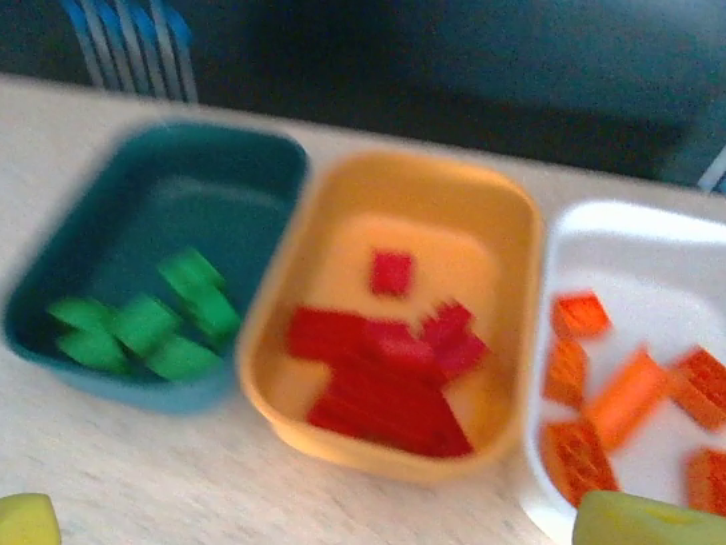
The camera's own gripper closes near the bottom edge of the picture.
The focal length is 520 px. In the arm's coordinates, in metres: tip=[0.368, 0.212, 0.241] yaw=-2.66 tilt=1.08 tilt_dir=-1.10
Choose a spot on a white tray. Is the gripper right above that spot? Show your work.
White tray: pixel (638, 255)
Spot straight below the gripper: below the picture
Offset right in the picture: about 0.240 m
Offset up in the picture: about 0.235 m
Picture right, in the arm's axes = (cos(yaw), sin(yaw)) = (cos(-2.66), sin(-2.66)) = (-0.886, -0.463)
Picture up, in the arm's axes = (-sin(yaw), cos(yaw)) = (0.463, -0.886)
Move = offset right * picture right + offset up * picture up = 0.240 * (-0.886, -0.463) + 0.235 * (0.463, -0.886) = (-0.104, -0.319) m
New position = tip + move = (0.368, 0.212) + (-0.104, -0.319) = (0.264, -0.107) m
Length of the move = sqrt((-0.104)^2 + (-0.319)^2) = 0.336 m
Lined up (within 0.02 m)? 0.336 >= 0.02, so no
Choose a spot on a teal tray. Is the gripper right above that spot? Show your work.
Teal tray: pixel (146, 150)
Spot straight below the gripper: below the picture
Offset right in the picture: about -0.136 m
Offset up in the picture: about 0.351 m
Picture right, in the arm's axes = (cos(yaw), sin(yaw)) = (cos(-2.66), sin(-2.66)) = (-0.886, -0.463)
Picture up, in the arm's axes = (-sin(yaw), cos(yaw)) = (0.463, -0.886)
Move = offset right * picture right + offset up * picture up = -0.136 * (-0.886, -0.463) + 0.351 * (0.463, -0.886) = (0.283, -0.248) m
New position = tip + move = (0.368, 0.212) + (0.283, -0.248) = (0.651, -0.036) m
Length of the move = sqrt(0.283^2 + (-0.248)^2) = 0.376 m
Lined up (within 0.02 m)? 0.376 >= 0.02, so no
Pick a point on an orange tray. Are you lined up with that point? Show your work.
Orange tray: pixel (458, 241)
Spot straight below the gripper: below the picture
Offset right in the picture: about 0.124 m
Offset up in the picture: about 0.283 m
Picture right, in the arm's axes = (cos(yaw), sin(yaw)) = (cos(-2.66), sin(-2.66)) = (-0.886, -0.463)
Picture up, in the arm's axes = (-sin(yaw), cos(yaw)) = (0.463, -0.886)
Move = offset right * picture right + offset up * picture up = 0.124 * (-0.886, -0.463) + 0.283 * (0.463, -0.886) = (0.021, -0.308) m
New position = tip + move = (0.368, 0.212) + (0.021, -0.308) = (0.389, -0.096) m
Length of the move = sqrt(0.021^2 + (-0.308)^2) = 0.309 m
Lined up (within 0.02 m)? 0.309 >= 0.02, so no
